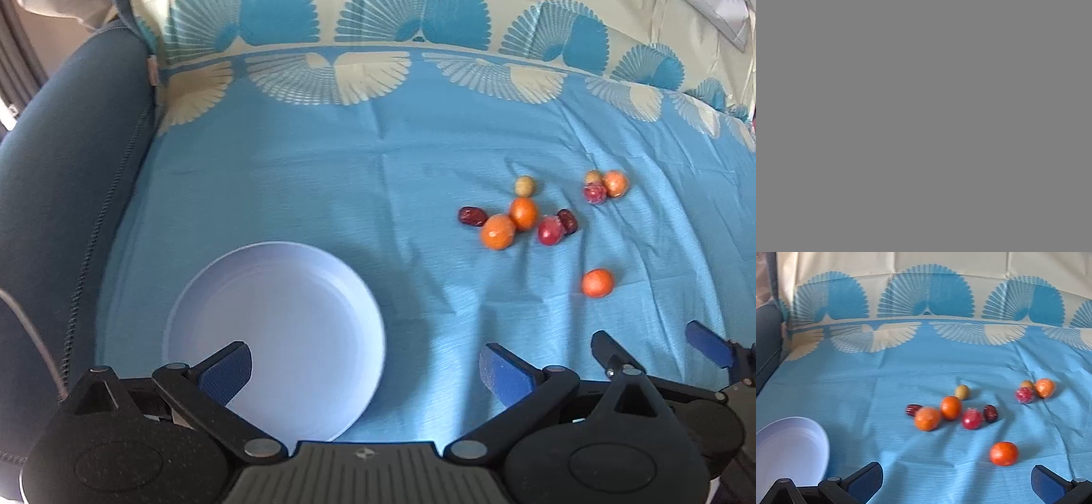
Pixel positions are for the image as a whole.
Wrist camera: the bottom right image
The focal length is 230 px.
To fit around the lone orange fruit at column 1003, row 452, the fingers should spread 38 mm.
